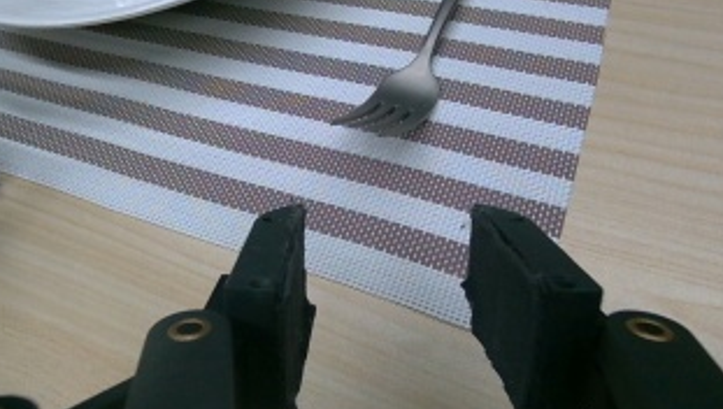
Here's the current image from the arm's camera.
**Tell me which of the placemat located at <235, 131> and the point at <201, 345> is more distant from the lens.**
The placemat located at <235, 131>, I'd say.

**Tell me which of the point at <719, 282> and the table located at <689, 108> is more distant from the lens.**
The table located at <689, 108>, I'd say.

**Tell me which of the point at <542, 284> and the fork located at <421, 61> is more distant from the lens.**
The fork located at <421, 61>, I'd say.

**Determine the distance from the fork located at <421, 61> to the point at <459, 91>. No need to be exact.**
Looks like 2 centimetres.

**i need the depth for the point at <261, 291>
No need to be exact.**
About 7 centimetres.

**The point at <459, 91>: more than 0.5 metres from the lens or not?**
no

